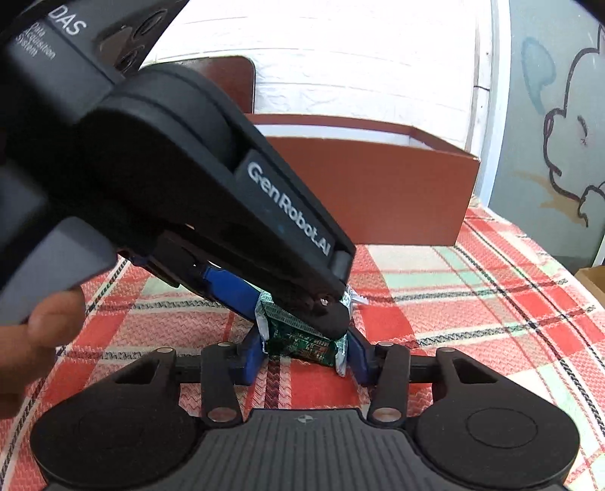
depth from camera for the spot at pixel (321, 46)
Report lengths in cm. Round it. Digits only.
41
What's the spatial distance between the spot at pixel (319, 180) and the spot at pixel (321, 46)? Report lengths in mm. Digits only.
392
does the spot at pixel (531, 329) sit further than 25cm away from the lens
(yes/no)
no
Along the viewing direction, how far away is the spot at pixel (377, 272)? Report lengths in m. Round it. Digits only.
0.23
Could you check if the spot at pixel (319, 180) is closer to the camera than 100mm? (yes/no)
no
